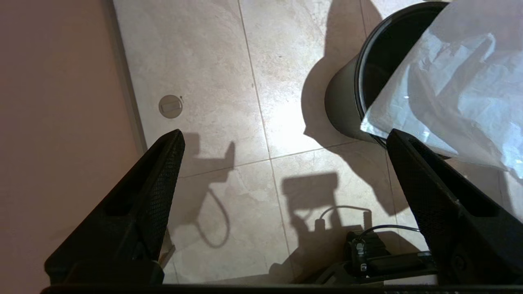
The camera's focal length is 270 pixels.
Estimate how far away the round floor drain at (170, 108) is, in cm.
65.2
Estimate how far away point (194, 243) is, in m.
0.704
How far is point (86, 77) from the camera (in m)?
0.493
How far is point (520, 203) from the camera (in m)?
0.745
